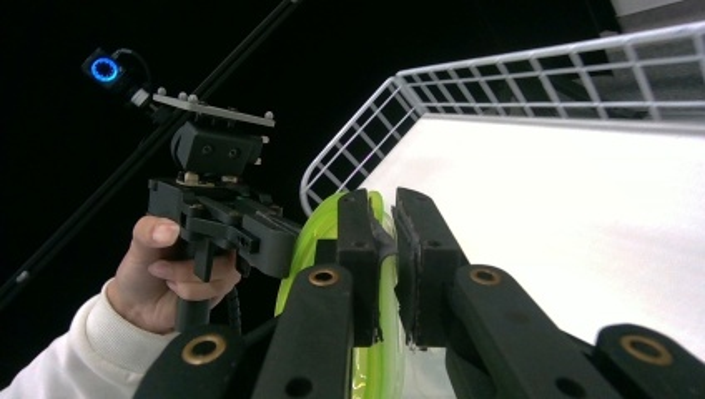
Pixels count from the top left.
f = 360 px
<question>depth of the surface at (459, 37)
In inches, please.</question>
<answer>49.3 inches.</answer>
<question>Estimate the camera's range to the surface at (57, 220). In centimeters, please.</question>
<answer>92.4 centimeters.</answer>
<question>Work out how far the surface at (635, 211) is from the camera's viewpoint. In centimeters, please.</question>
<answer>16.5 centimeters.</answer>
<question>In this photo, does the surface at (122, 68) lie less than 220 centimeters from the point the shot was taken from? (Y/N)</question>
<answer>Y.</answer>
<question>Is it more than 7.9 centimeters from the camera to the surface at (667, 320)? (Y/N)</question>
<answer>Y.</answer>
